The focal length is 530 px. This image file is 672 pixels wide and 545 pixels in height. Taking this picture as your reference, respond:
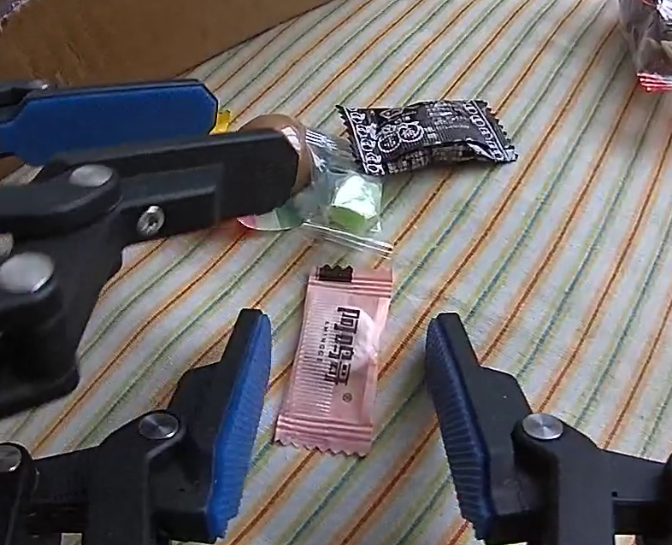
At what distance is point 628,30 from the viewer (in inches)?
6.40

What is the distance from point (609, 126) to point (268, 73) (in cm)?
12.5

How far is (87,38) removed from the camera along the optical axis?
0.154 meters

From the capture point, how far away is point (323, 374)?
127mm

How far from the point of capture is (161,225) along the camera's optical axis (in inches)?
3.54

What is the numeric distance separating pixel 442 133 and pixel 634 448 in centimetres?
10.2

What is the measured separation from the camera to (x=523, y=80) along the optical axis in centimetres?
16.9

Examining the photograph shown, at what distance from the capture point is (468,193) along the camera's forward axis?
0.490ft

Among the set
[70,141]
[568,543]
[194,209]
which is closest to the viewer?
[568,543]

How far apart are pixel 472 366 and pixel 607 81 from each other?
0.129 m

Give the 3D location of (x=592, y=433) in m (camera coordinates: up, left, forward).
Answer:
(-0.040, -0.060, 0.111)

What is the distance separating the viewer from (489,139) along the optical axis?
15.5 centimetres

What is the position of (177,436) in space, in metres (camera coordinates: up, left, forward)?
(-0.026, 0.025, 0.078)

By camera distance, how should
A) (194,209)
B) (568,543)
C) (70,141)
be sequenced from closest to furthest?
(568,543)
(194,209)
(70,141)

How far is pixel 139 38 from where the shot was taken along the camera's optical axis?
0.168 m

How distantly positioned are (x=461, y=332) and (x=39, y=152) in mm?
107

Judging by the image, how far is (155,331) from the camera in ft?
0.456

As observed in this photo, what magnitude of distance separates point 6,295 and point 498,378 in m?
0.082

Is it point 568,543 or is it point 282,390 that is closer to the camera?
point 568,543

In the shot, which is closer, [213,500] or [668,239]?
[213,500]

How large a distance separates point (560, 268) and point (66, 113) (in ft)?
0.436

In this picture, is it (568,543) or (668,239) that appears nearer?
(568,543)

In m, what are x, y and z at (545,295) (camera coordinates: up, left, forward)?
(-0.007, -0.055, 0.131)
